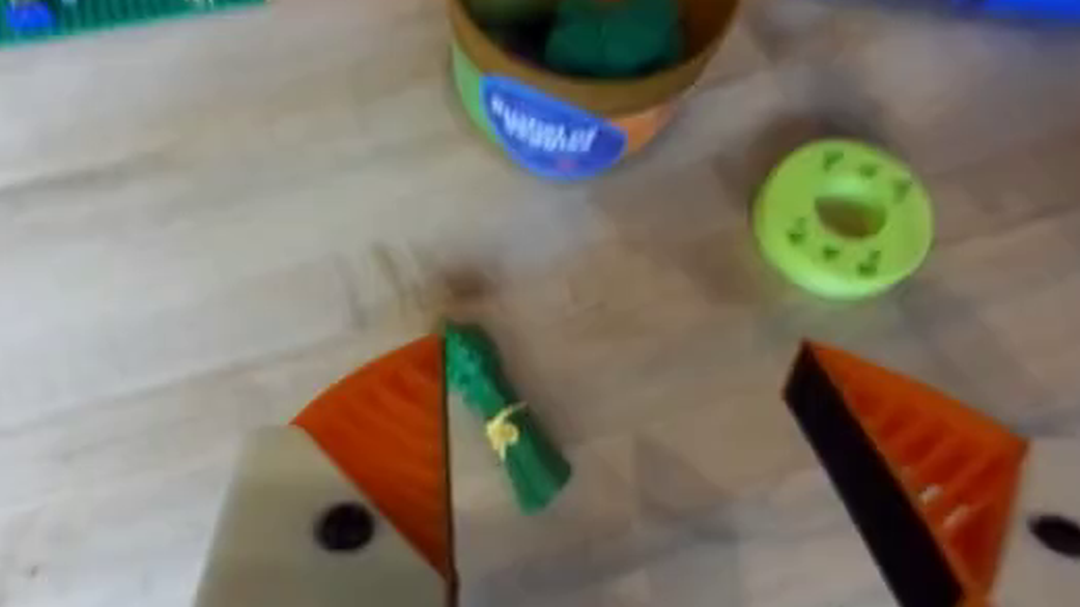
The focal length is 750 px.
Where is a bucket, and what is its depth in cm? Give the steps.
Location: (566, 123)
Edge pixels: (455, 82), (695, 82)
Size in pixels = 695 - 455 = 240 px
Actual size ≈ 12.1 cm
Distance from the camera = focal length × actual size / size in pixels = 750 × 12.1 / 240 = 37.8 cm
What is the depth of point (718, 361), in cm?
40.0
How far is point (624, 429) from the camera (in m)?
0.386
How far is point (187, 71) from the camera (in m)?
0.461
